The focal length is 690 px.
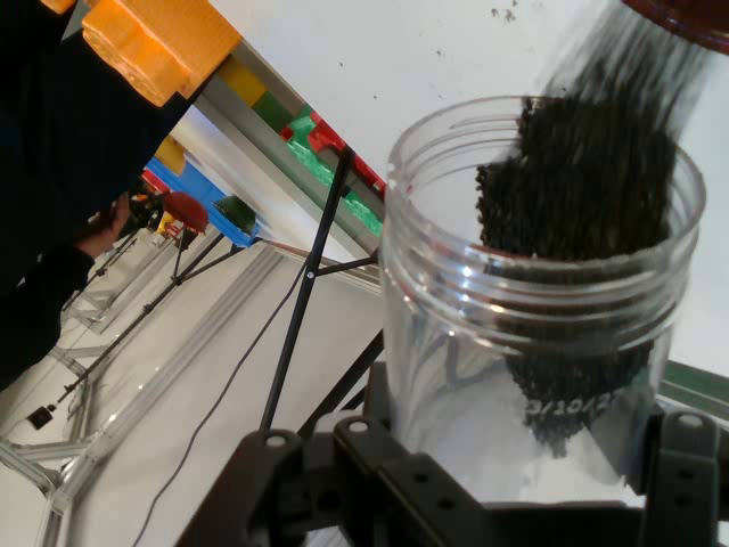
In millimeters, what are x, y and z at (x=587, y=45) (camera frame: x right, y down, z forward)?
(112, -116, 351)

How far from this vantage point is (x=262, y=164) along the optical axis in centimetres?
130.0

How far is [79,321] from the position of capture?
240.25 inches

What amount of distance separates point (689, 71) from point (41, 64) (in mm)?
780

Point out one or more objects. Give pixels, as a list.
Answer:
- jar (534, 342)

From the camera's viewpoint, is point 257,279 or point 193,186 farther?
point 257,279

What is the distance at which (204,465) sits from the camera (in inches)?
81.06

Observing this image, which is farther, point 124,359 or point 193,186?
point 124,359

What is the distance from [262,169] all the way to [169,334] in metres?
2.368

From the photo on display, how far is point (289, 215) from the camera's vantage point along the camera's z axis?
1529 millimetres

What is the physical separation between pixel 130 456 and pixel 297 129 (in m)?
1.954

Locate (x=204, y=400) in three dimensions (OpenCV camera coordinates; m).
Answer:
(-0.580, 0.457, 2.510)

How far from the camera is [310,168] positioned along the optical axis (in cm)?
125.1

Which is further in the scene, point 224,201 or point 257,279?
point 257,279

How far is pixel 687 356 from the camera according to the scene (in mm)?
595

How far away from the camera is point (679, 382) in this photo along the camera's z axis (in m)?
0.782

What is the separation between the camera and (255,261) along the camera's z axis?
317.2 cm

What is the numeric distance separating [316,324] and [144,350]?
1.881 metres
